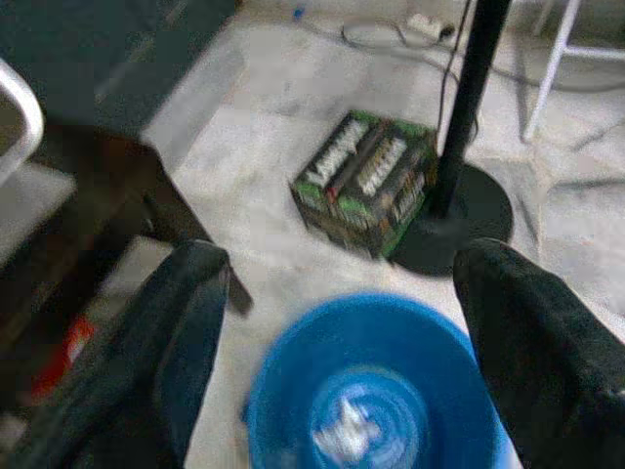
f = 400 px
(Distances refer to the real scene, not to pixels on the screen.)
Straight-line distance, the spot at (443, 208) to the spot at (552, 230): twenty-one centimetres.
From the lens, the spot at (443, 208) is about seventy-five centimetres away.
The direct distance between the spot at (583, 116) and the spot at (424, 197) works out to forty-three centimetres.
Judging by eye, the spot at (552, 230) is seventy-six centimetres from the camera.
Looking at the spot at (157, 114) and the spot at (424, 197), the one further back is the spot at (157, 114).
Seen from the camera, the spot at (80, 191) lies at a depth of thirty-seven centimetres.
